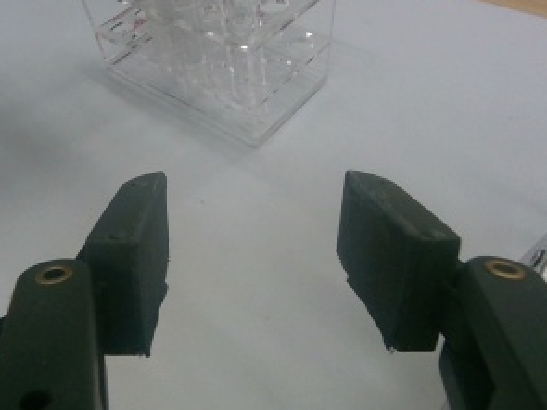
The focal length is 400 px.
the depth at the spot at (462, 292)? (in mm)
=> The spot at (462, 292) sits about 77 mm away.
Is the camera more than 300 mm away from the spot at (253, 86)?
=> no
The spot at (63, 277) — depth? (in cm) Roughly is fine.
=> That's 7 cm.
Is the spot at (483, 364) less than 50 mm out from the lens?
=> no
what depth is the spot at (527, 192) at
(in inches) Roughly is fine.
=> Looks like 9 in.
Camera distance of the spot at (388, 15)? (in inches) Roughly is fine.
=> Its depth is about 13 in.
